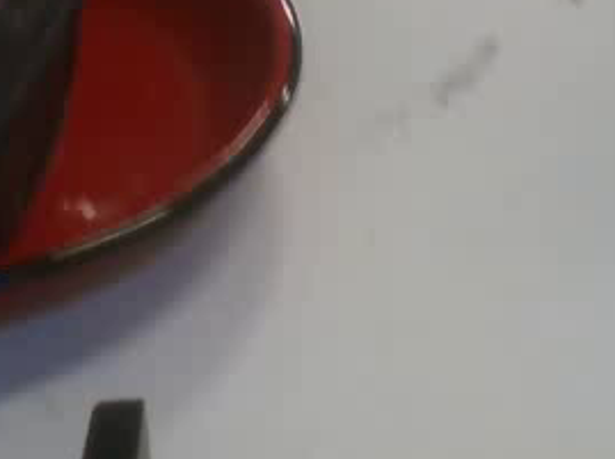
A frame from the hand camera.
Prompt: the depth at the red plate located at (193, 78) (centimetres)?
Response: roughly 43.7 centimetres

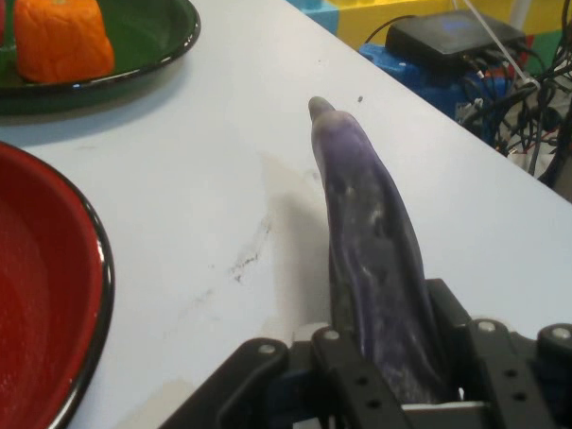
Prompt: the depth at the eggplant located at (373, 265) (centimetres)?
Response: roughly 17.9 centimetres

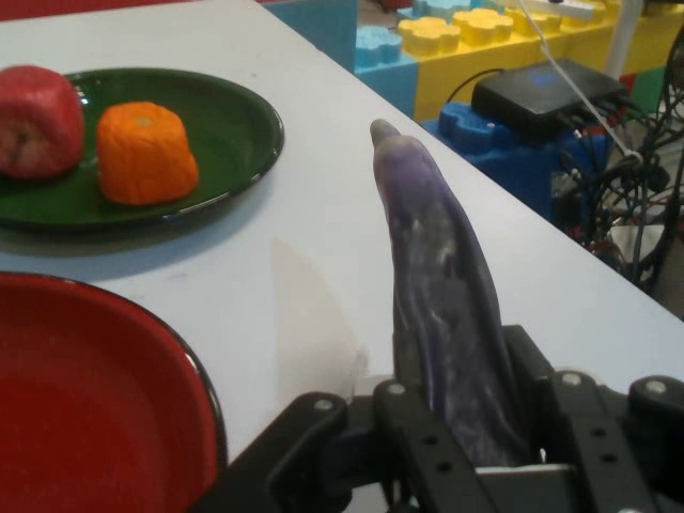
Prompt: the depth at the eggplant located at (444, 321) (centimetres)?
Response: roughly 17.6 centimetres

